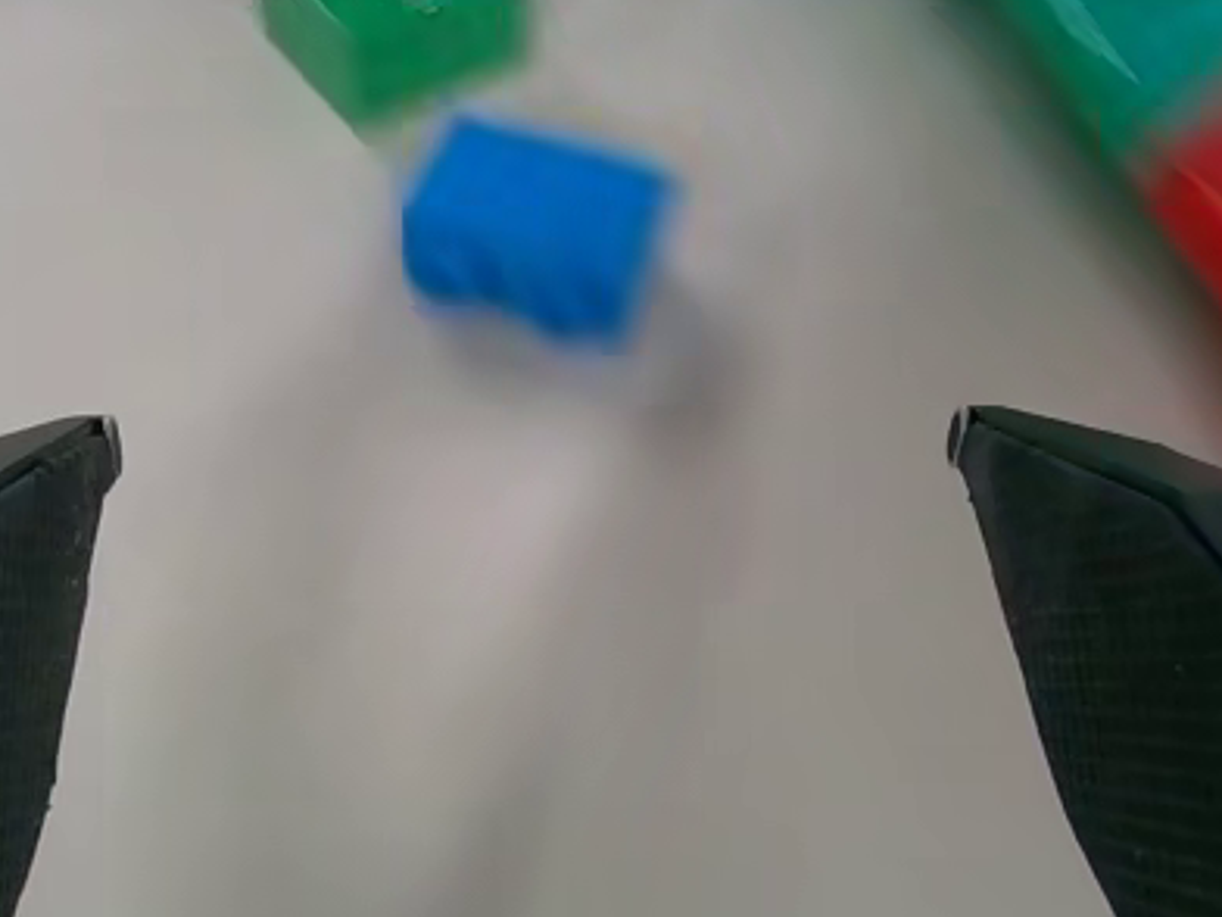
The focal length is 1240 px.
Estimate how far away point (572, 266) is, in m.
0.157
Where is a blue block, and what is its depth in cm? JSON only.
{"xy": [540, 226], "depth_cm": 15.9}
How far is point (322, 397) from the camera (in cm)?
15.6
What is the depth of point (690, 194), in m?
0.180
